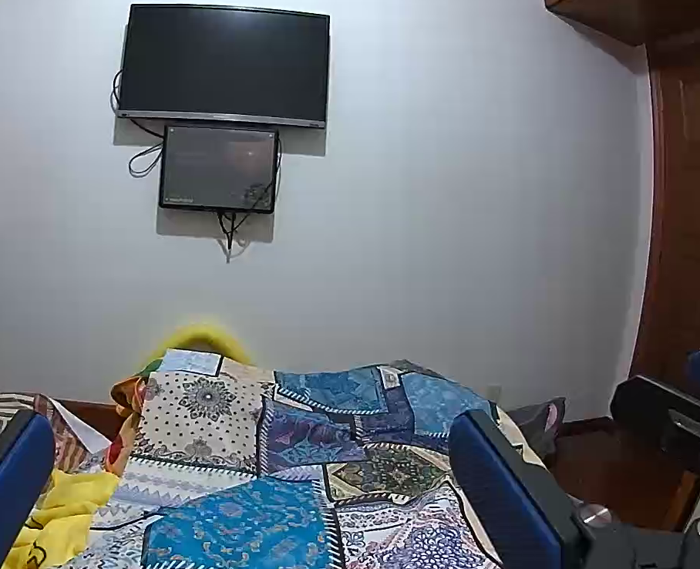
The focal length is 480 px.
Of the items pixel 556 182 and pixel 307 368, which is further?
pixel 556 182

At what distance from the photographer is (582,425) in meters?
2.26

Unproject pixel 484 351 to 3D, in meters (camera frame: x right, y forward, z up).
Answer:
(0.596, 2.005, -0.289)

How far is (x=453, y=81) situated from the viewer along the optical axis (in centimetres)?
179.7

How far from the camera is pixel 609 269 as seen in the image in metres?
2.14

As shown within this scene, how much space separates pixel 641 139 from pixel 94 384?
287.2cm

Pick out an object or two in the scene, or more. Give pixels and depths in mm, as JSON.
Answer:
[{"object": "patchwork quilt", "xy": [251, 523], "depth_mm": 517}]

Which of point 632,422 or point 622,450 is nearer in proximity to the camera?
point 632,422

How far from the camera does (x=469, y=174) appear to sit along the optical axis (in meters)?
1.86

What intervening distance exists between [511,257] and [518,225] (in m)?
0.14

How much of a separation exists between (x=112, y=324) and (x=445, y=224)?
1343mm

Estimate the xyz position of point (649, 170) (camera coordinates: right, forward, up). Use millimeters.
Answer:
(1662, 2148, 586)

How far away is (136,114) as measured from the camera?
56.82 inches

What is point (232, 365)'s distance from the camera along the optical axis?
1.04 metres

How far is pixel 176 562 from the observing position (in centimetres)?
41.0

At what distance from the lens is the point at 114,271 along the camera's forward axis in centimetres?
156.4

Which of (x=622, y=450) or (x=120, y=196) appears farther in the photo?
(x=622, y=450)

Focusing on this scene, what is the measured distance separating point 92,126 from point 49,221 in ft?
1.28
